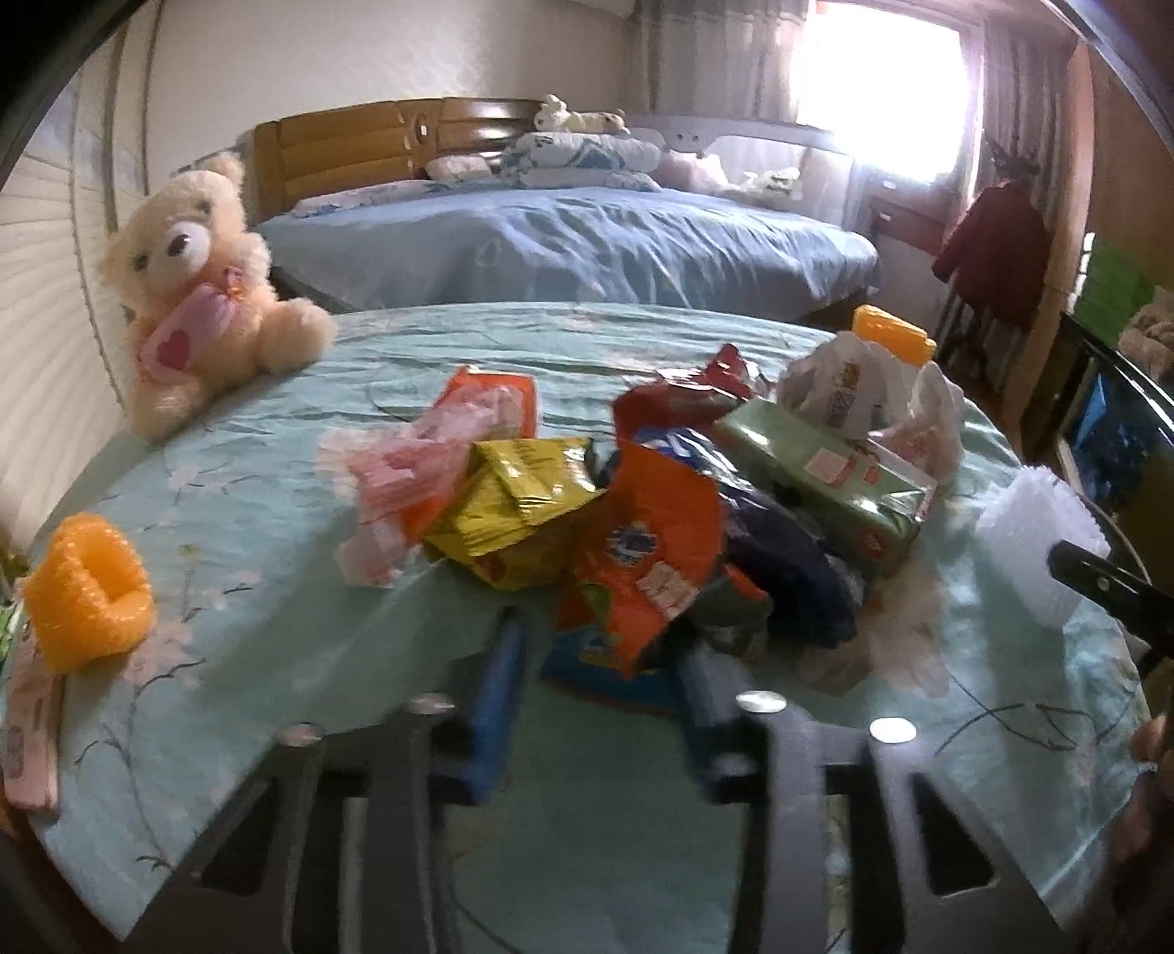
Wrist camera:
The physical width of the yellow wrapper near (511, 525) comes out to 0.038m.
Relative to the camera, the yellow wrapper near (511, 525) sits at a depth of 0.120m.
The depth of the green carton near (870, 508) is 0.137m.
